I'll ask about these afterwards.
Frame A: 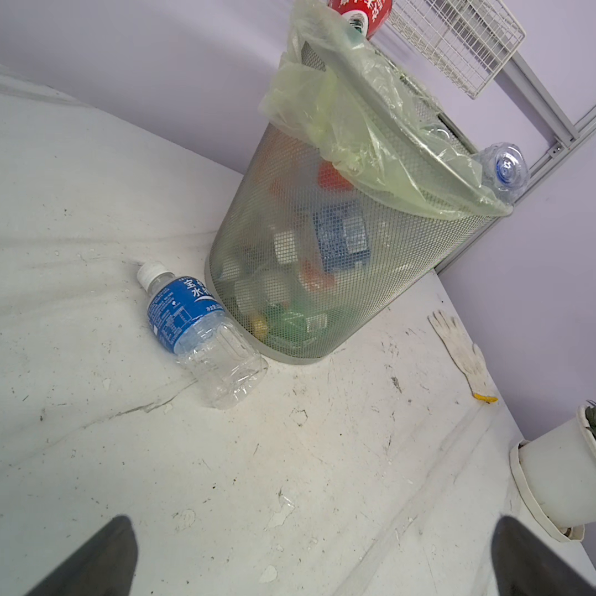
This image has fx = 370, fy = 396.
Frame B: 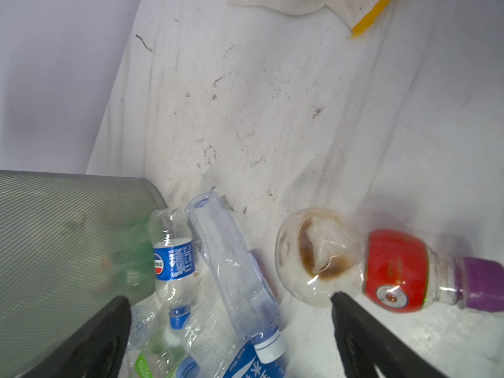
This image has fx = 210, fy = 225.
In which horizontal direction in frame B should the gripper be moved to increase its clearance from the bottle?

left

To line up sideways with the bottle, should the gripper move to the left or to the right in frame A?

left

